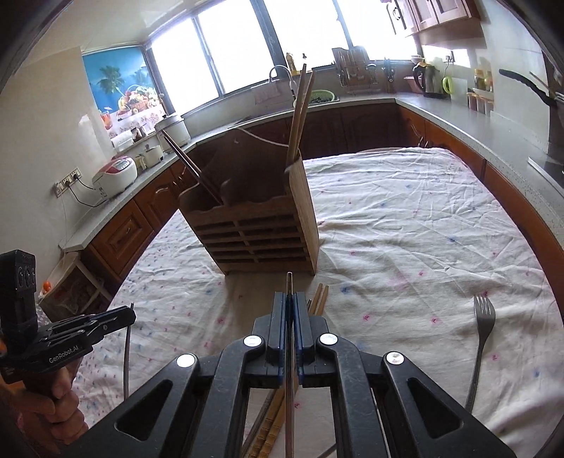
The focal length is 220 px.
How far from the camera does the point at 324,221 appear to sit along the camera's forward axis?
0.340m

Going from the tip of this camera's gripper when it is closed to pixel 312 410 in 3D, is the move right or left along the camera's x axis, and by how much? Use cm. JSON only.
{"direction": "right", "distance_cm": 2.2}

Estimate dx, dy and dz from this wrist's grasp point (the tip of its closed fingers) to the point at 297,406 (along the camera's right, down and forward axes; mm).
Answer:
(9, 114, 27)

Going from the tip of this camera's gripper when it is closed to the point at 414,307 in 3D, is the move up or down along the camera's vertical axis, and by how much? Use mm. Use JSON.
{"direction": "down", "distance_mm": 33}

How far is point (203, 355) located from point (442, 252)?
0.325 metres

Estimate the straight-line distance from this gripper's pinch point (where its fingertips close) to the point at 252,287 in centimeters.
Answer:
16.2

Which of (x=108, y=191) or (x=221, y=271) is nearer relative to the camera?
(x=221, y=271)

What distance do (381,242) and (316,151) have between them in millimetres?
1201

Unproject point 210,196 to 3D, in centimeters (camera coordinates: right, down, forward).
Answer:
(-10.0, -6.0, 27.2)

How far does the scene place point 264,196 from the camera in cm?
24.7

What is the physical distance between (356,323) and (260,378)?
6.62 inches

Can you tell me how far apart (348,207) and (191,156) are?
4.635 feet

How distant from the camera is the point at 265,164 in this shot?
0.798 ft

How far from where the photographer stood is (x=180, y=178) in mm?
1293

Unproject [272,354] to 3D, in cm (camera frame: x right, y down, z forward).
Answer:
(-0.5, 4.1, 7.1)

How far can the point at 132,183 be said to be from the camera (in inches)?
43.10

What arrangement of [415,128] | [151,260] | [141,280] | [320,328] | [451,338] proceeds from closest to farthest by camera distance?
1. [320,328]
2. [451,338]
3. [141,280]
4. [151,260]
5. [415,128]

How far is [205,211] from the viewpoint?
0.786 ft

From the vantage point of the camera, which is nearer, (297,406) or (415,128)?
(297,406)

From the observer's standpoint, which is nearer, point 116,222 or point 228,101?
point 116,222

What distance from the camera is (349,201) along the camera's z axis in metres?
0.369

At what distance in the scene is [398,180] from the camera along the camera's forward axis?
1.239 ft

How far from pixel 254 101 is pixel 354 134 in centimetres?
101.7

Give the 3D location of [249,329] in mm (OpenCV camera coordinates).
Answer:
(-43, 102, 235)

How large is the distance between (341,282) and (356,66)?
1.657m

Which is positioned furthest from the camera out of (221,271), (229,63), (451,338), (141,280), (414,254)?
(229,63)

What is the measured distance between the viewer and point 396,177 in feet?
1.264
